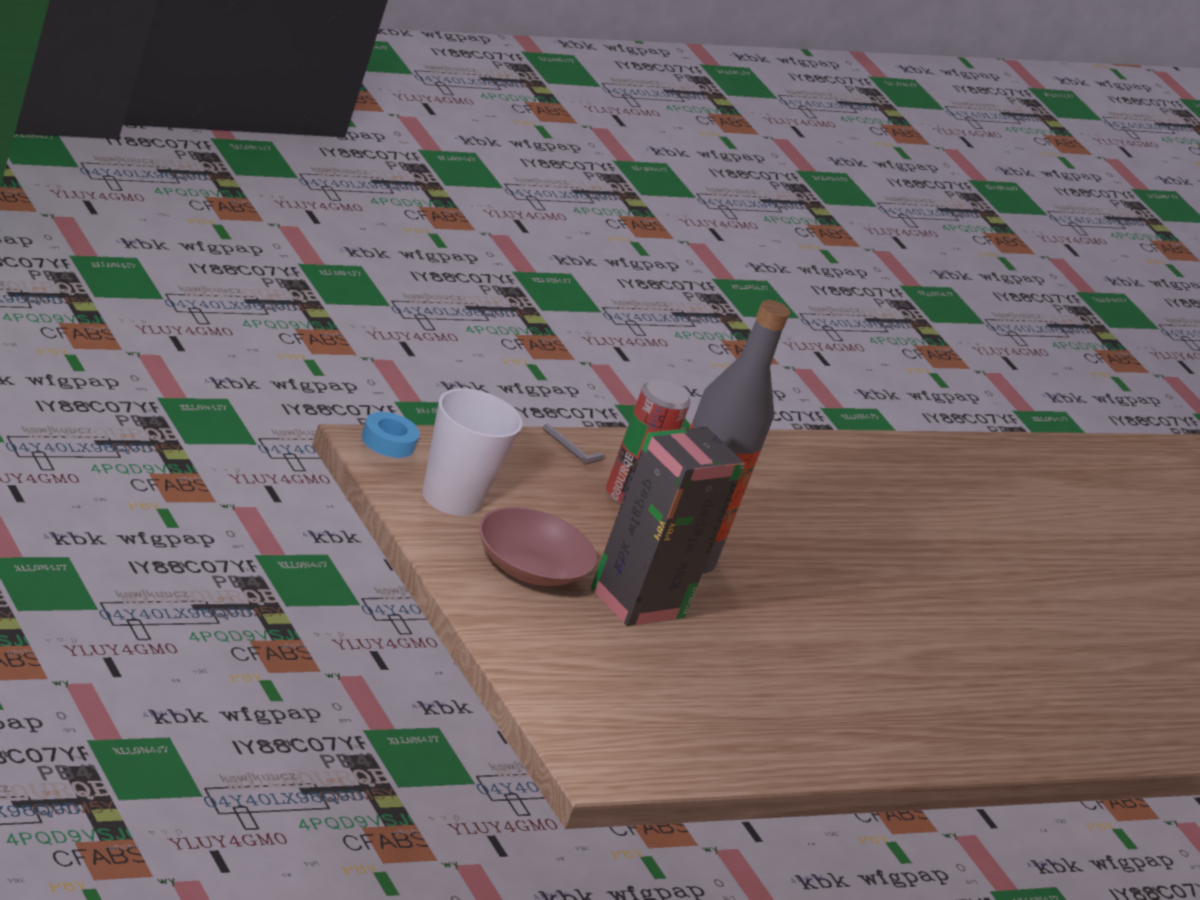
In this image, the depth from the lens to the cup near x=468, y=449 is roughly 378 centimeters.
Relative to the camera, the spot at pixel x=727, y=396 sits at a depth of 379 centimeters.
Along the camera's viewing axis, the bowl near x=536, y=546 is 382 centimeters out.
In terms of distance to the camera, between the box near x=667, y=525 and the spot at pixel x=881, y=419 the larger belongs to the spot at pixel x=881, y=419.
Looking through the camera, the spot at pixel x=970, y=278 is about 679 centimeters away.
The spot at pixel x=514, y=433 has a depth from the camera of 379 centimeters.
